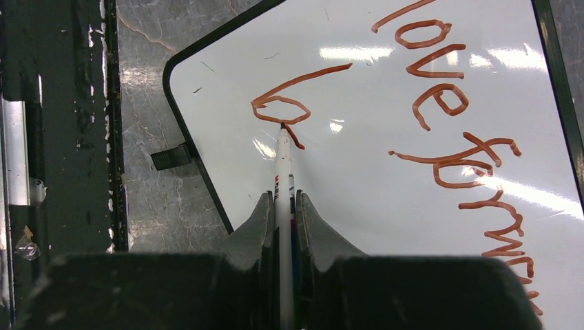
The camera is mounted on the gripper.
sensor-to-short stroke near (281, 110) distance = 18.2 cm
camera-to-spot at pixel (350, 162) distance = 17.7 cm
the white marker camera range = 15.1 cm
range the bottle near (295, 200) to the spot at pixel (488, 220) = no bottle in view
